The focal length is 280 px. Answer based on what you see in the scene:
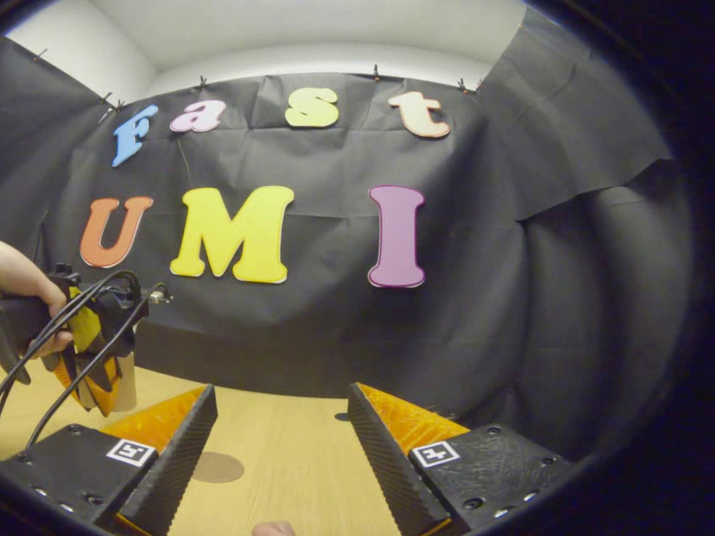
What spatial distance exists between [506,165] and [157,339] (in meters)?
1.273

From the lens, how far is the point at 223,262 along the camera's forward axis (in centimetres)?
68.0

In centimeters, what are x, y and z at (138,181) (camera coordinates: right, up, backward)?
(-77.2, 37.2, -69.1)

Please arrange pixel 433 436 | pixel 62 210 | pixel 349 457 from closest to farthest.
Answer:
pixel 433 436 < pixel 349 457 < pixel 62 210

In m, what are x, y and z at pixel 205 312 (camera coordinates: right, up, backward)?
(-0.410, -0.143, -0.641)

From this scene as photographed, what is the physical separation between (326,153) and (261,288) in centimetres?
51.9

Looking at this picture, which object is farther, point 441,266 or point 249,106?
point 249,106

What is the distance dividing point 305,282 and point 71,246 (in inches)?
36.97

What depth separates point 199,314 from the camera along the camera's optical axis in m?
0.638

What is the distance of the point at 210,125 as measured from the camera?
771 mm

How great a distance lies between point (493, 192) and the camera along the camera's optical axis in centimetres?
74.4

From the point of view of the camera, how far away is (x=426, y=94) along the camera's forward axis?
0.812 meters

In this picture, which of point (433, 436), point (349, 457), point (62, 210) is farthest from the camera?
point (62, 210)

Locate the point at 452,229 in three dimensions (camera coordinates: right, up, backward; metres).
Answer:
(0.278, 0.121, -0.731)

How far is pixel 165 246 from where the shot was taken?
66.4cm

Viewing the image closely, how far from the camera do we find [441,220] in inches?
28.65

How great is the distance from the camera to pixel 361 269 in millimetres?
699

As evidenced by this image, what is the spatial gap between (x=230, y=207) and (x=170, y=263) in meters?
0.270

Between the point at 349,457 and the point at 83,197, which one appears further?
the point at 83,197

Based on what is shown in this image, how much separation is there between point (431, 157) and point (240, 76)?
1051 mm

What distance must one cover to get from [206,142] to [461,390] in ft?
4.115

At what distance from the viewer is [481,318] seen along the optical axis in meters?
0.704

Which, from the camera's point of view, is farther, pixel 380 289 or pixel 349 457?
pixel 380 289
